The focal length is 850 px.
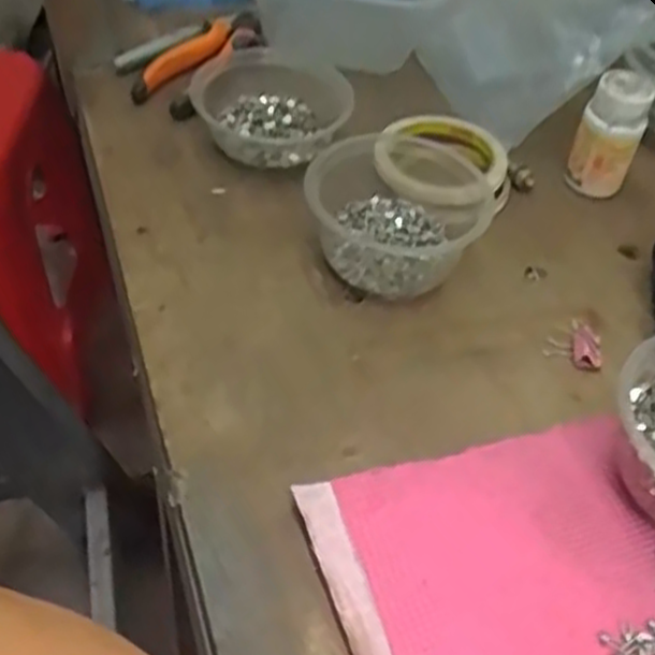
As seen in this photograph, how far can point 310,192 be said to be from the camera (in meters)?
0.536

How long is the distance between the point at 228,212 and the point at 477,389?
0.212 metres

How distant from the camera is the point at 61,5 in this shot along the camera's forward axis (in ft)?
2.575

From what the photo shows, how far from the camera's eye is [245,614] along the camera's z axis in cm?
39.9

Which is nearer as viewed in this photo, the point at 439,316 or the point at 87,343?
the point at 439,316

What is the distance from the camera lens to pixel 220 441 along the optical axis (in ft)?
1.502

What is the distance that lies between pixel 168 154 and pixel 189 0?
0.635 ft

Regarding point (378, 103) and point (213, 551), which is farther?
point (378, 103)

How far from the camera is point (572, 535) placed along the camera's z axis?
0.426 metres

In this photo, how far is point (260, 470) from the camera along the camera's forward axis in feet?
1.471

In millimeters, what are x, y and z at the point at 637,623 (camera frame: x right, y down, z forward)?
(147, 141, 398)

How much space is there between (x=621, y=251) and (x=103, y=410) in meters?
0.877

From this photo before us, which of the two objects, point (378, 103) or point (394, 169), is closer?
point (394, 169)

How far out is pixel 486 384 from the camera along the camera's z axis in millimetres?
500

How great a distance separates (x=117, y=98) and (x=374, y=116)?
0.650ft

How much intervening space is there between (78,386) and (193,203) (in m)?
0.717

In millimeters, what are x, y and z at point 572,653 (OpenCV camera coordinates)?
(112, 149, 384)

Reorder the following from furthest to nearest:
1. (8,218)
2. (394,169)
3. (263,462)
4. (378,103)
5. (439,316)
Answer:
(8,218)
(378,103)
(394,169)
(439,316)
(263,462)

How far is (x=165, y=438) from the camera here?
1.496ft

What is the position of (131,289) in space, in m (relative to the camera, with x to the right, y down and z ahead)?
(-0.120, -0.023, 0.522)

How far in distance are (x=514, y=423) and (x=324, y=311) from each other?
137 millimetres

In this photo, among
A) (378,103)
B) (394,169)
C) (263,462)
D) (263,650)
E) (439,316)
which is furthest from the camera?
(378,103)

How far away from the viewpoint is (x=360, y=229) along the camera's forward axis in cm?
55.7
